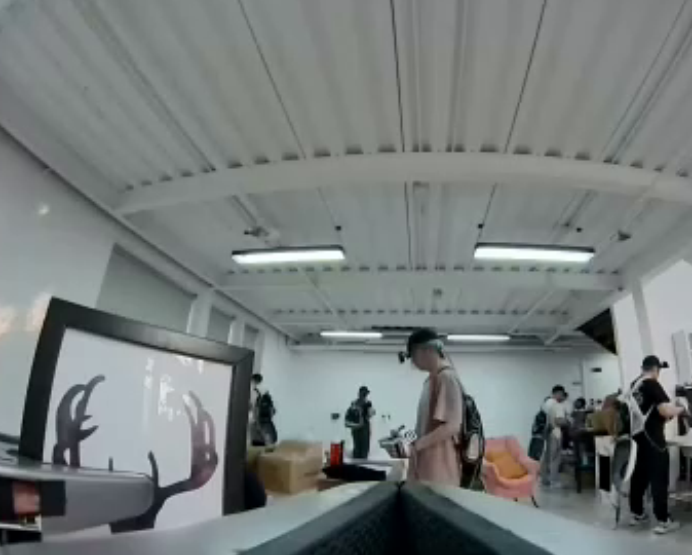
Prompt: Please tell me the depth of the surface at <588, 364> as seen from the camera. Report lengths in m. Return JSON.
Response: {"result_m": 3.95}

Prompt: In the actual world, the surface at <292, 432> is how far from the surface at <444, 109>? Report lengths in m. Return JSON.
Response: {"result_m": 4.68}

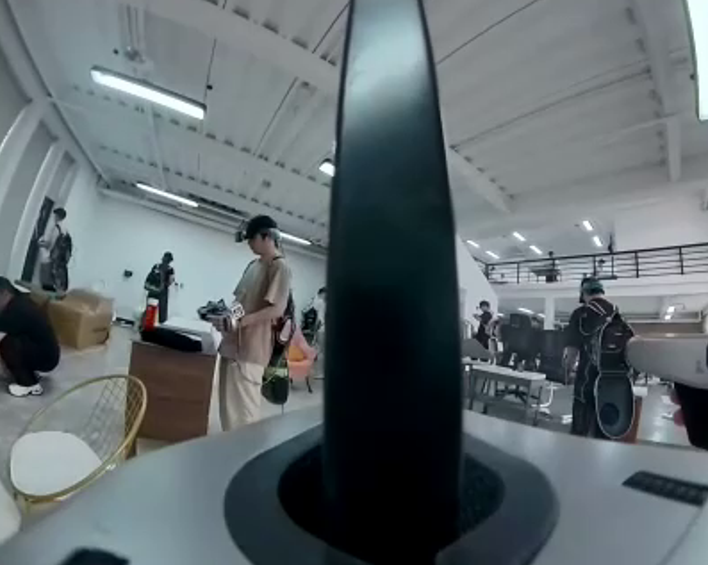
Prompt: Please tell me the depth of the surface at <589, 191> as seen from the camera. Report lengths in m. Return JSON.
Response: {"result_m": 2.11}

Prompt: In the actual world, the surface at <147, 387> is how far from the surface at <493, 200>? Report lengths in m. Return JSON.
Response: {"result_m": 3.37}

